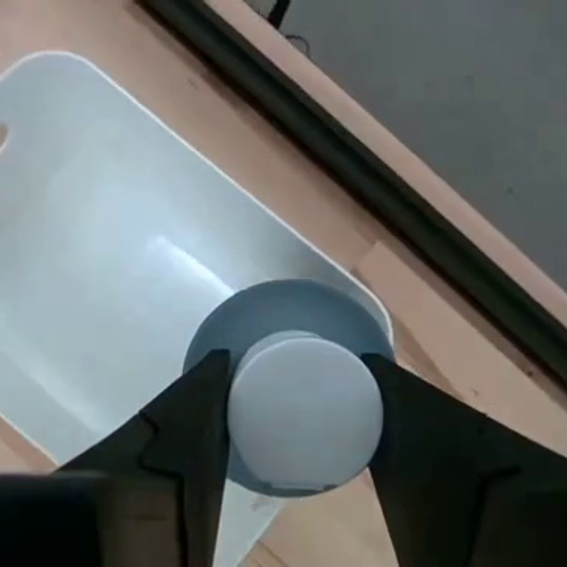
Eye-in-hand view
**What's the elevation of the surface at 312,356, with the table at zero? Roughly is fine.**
Approximately 19 centimetres.

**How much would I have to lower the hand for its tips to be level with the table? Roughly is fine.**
Approximately 17 centimetres.

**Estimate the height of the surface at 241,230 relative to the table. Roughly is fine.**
Approximately 0 centimetres.

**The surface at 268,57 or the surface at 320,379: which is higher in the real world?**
The surface at 320,379.

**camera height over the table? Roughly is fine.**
Approximately 28 centimetres.

